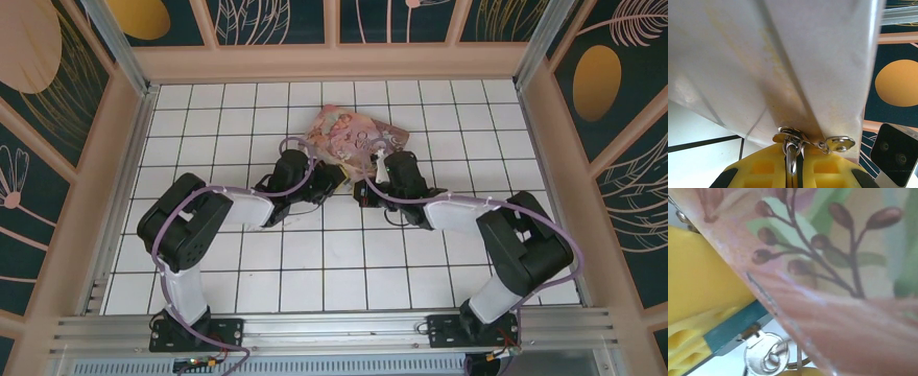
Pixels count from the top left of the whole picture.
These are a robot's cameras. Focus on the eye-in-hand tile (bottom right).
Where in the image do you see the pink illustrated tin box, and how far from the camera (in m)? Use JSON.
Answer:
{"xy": [906, 237], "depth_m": 0.049}

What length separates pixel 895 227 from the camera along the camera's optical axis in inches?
1.96

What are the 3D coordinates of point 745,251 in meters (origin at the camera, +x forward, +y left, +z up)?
(0.060, 0.010, 0.007)

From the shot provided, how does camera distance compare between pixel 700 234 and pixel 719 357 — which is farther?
pixel 719 357

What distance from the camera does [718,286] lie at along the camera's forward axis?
80 mm

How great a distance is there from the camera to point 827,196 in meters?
0.056

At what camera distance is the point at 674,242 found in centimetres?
7.7

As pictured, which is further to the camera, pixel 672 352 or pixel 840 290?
pixel 672 352

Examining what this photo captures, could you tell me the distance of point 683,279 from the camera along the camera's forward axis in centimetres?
7.5

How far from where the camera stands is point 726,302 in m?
0.080

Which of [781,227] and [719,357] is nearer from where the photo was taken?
[781,227]

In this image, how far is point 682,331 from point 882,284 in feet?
0.199

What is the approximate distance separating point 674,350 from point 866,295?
0.061 m

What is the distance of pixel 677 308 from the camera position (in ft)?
0.235

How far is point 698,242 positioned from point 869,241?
0.170 feet

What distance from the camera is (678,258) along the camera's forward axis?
76 mm

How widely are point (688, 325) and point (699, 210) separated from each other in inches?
1.22

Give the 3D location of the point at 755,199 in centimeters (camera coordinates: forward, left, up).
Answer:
(6.2, 0.8, 1.9)
